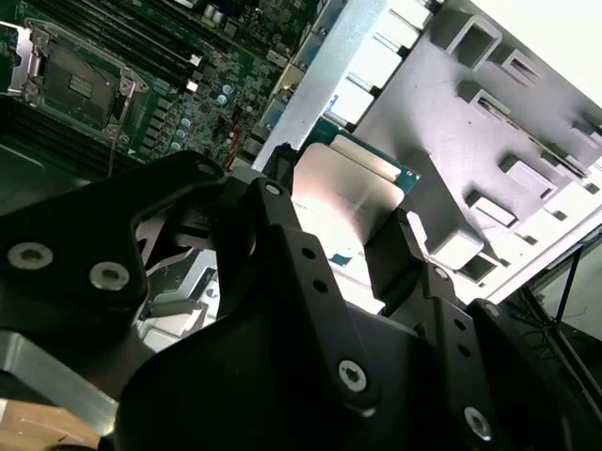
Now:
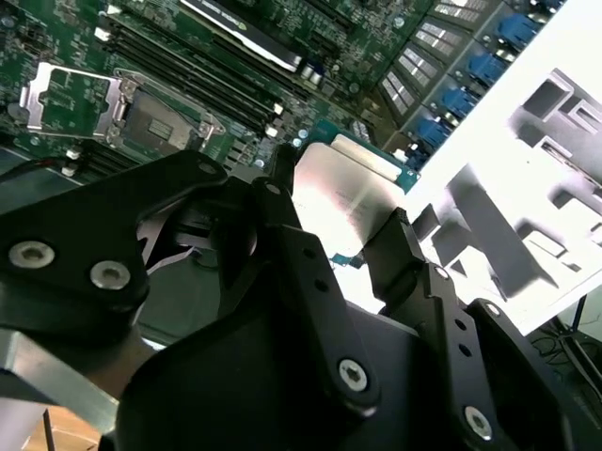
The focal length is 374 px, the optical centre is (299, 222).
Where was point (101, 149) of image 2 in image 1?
[19, 108]
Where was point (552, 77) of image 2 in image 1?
[478, 21]
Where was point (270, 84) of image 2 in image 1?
[189, 35]
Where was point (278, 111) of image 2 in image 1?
[196, 62]
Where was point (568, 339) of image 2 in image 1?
[552, 330]
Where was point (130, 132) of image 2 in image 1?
[49, 89]
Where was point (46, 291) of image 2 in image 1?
on the gripper
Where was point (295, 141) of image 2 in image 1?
[222, 98]
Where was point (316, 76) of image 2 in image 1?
[217, 14]
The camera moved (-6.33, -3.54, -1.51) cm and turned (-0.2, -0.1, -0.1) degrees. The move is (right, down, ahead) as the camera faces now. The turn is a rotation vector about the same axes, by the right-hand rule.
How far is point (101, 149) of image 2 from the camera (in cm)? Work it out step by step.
Same point in image 1: (19, 108)
Lens distortion: small
With the camera's turn undone = (19, 108) rotated by (0.2, 0.1, 0.1) degrees = (20, 106)
Disparity in x = 20 - 101 = -81 px
Pixels from centre = 20 - 299 = -279 px
Depth = (focal length · move right - pixels from centre · move ahead) / disparity = (374 · (-6.33) - (-279) · (-1.51)) / (-81) = (-2367.42 - 421.29) / (-81) = -2788.71 / (-81) = 34.4 cm
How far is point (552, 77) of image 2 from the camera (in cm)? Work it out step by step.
Same point in image 1: (478, 21)
Lens distortion: small
With the camera's turn undone = (478, 21) rotated by (0.2, 0.1, 0.1) degrees = (479, 19)
Disparity in x = 479 - 552 = -73 px
Pixels from centre = 479 - 299 = 180 px
Depth = (focal length · move right - pixels from centre · move ahead) / disparity = (374 · (-6.33) - 180 · (-1.51)) / (-73) = (-2367.42 - (-271.8)) / (-73) = -2095.62 / (-73) = 28.7 cm
